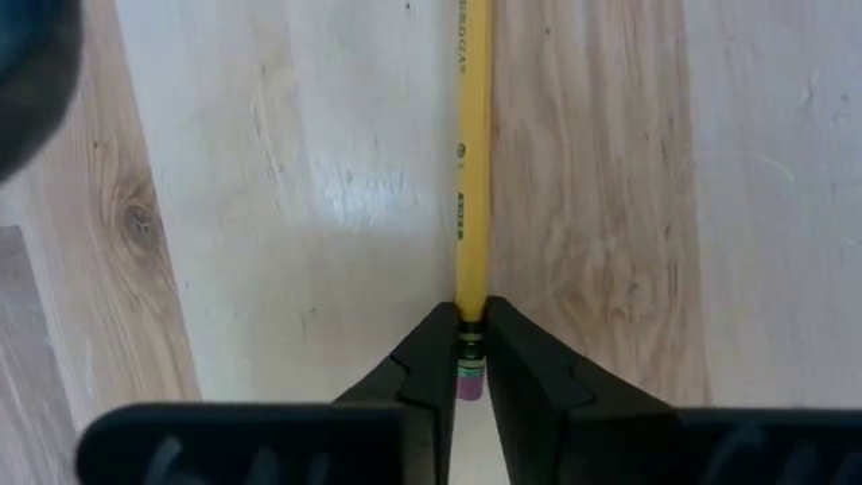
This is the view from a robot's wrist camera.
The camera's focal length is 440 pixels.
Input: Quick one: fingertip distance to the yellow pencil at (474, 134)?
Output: 4.7 centimeters
